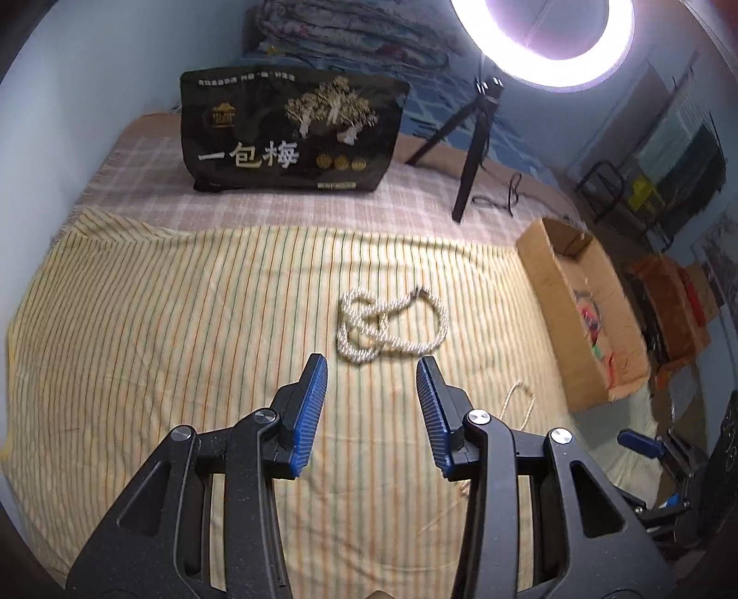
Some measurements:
So how far away from us is the surface at (148,280) in this picture? Reply in plain English. It's about 20.5 centimeters away.
How far is the surface at (215,376) from where the picture was taken? Reply in plain English. Estimated at 19.0 centimeters.
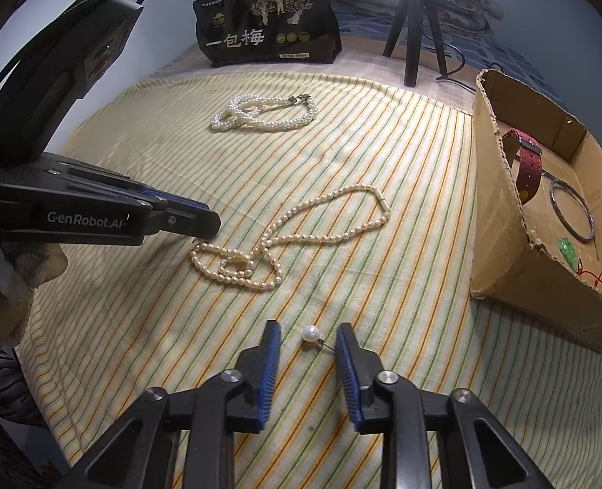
So how far away from us is the surface at (424,67) in this picture? Reply in plain English. It's about 31.3 centimeters away.
How far is the surface at (225,333) from where the picture was taken? Reply in plain English. Estimated at 13.1 centimeters.
